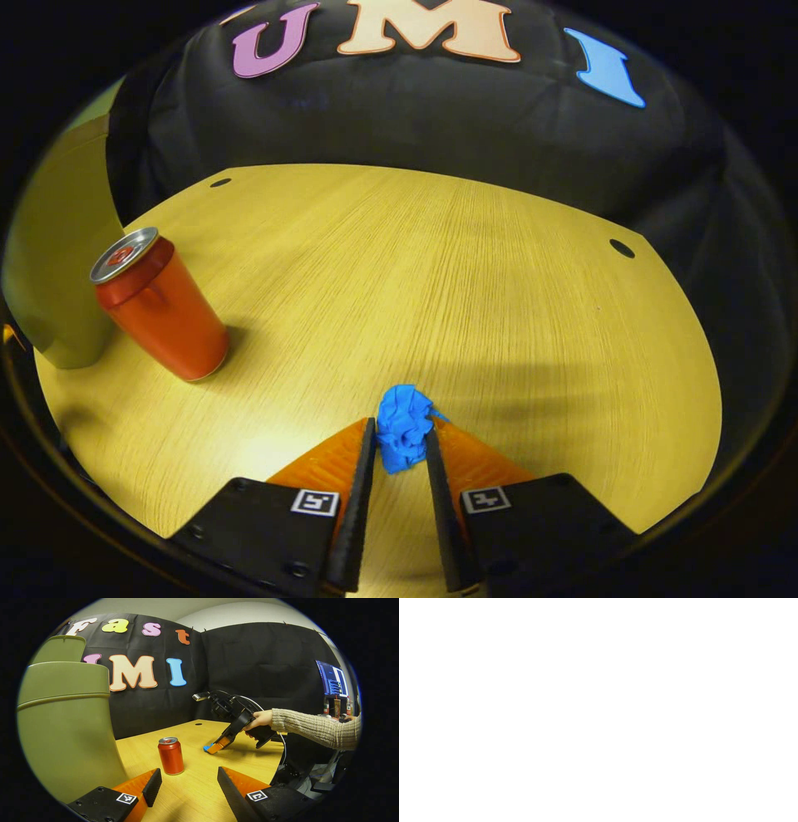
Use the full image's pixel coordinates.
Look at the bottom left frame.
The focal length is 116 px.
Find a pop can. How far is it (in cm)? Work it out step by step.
Position in the image: (171, 756)
Edge pixels: (160, 757), (182, 754)
Size in pixels = √((182 − 160)² + (757 − 754)²) = 22 px
True size ≈ 5.1 cm
Distance = focal length × true size / size in pixels = 116 × 5.1 / 22 = 26.9 cm
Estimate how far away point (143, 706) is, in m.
0.70
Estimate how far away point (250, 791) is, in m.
0.07
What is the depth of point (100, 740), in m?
0.12
